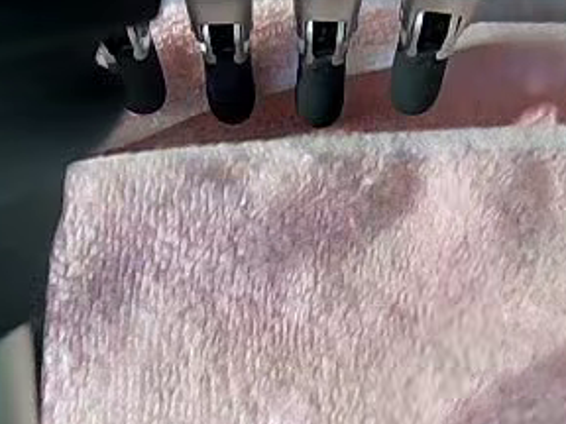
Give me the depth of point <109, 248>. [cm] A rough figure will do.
around 13 cm
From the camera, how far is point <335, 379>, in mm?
around 126 mm
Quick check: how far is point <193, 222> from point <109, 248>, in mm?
around 19 mm
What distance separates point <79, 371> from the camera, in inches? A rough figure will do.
around 5 in
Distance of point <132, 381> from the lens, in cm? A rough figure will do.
around 13 cm
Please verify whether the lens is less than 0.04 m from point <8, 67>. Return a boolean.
false
